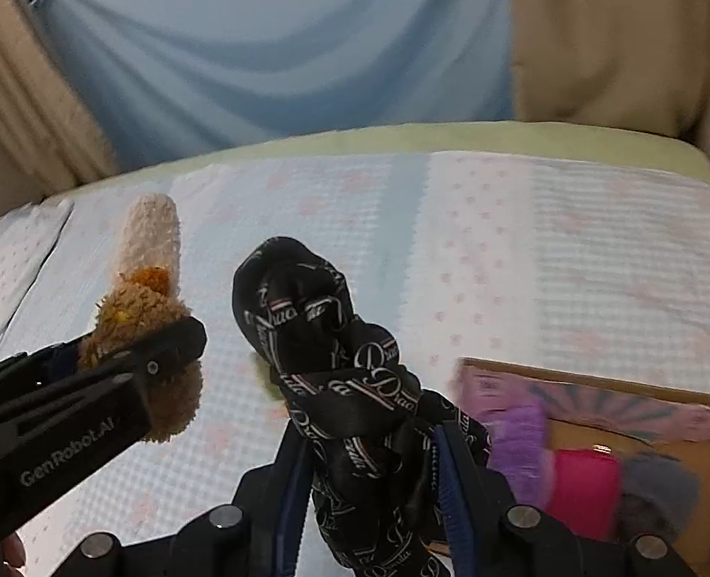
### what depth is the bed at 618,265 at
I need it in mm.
498

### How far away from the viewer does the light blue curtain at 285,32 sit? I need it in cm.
89.6

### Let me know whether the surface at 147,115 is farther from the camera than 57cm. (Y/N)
Y

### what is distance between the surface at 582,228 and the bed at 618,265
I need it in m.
0.079

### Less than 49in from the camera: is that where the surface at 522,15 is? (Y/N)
Y

